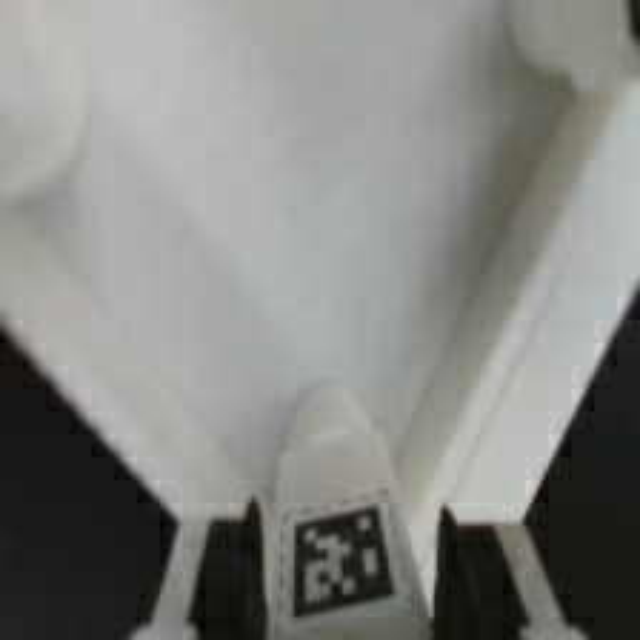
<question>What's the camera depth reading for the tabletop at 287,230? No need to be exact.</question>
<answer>6 in.</answer>
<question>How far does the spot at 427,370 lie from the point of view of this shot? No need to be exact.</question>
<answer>6 in.</answer>
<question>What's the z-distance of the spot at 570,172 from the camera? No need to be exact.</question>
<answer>5 in.</answer>
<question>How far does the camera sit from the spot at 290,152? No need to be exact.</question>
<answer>6 in.</answer>
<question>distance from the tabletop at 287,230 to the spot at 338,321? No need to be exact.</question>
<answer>1 in.</answer>
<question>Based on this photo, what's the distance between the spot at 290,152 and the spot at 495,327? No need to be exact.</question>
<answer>3 in.</answer>
